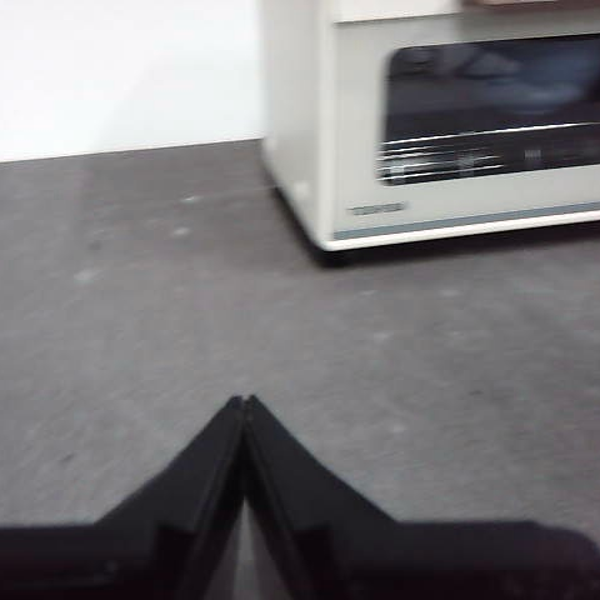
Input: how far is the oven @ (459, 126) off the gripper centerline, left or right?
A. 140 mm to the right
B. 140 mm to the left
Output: A
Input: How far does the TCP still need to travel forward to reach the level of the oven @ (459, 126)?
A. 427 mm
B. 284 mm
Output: B
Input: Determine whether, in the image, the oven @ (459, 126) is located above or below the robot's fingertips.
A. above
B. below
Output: A
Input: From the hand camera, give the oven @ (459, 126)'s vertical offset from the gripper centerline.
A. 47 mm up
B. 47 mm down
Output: A
